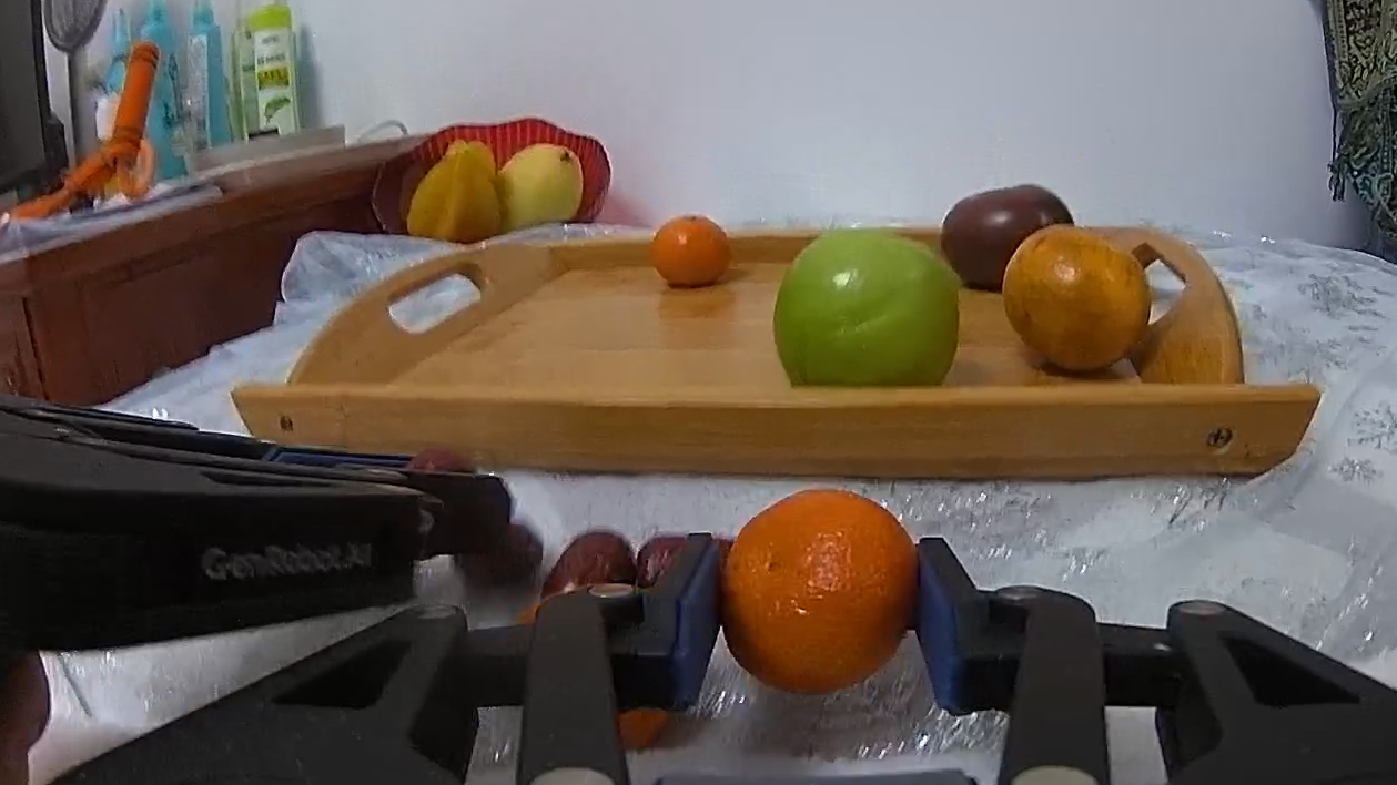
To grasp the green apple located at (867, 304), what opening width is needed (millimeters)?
I'd put it at 56 millimeters.
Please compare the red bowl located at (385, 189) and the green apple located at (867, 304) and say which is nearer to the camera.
Going with the green apple.
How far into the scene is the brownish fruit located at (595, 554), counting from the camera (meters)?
It's 0.190 meters away.
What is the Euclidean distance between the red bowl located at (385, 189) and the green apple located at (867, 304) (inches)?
That's roughly 23.8 inches.
